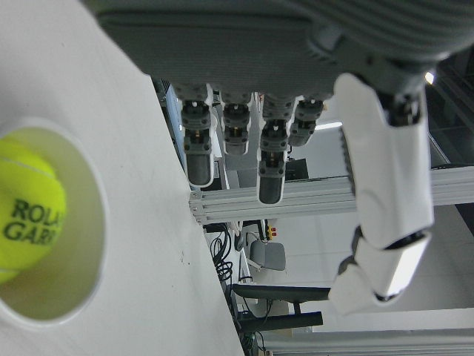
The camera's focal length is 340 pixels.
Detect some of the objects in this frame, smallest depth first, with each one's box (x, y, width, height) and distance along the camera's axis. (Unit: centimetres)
yellow tennis ball: [0, 137, 66, 146], 17.0 cm
white cup: [0, 117, 108, 212], 21.4 cm

